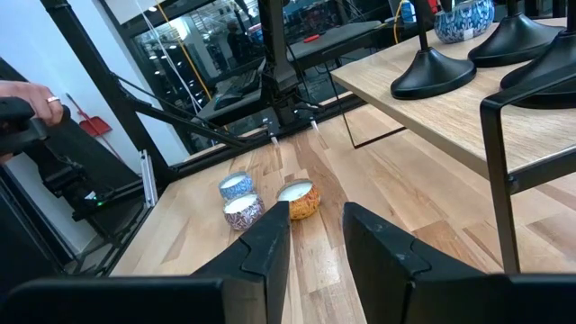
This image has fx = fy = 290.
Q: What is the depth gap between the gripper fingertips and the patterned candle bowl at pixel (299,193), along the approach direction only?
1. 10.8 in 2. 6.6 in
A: 1. 10.8 in
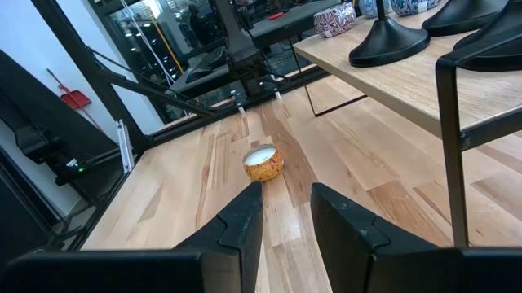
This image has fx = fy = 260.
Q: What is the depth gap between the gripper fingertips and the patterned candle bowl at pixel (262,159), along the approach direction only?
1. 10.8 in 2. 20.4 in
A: 1. 10.8 in
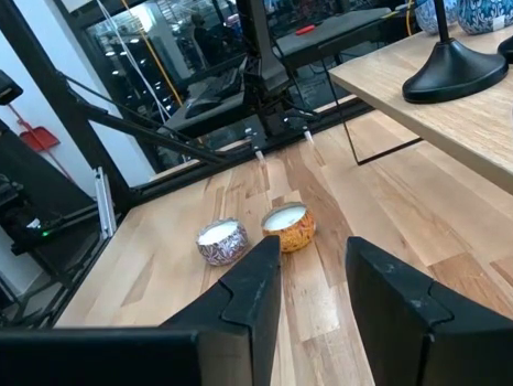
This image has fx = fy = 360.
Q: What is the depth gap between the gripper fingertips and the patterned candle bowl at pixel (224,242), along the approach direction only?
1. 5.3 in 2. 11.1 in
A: 2. 11.1 in
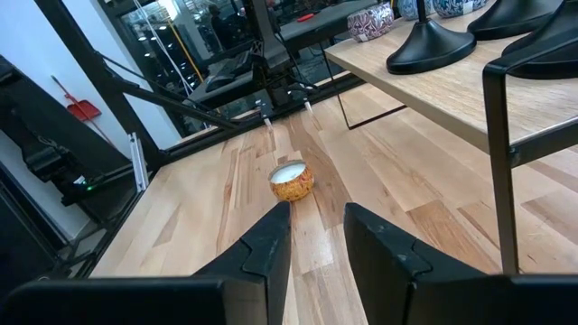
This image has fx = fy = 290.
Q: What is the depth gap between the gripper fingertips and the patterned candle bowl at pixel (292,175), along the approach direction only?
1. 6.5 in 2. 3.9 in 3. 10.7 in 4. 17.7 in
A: 3. 10.7 in
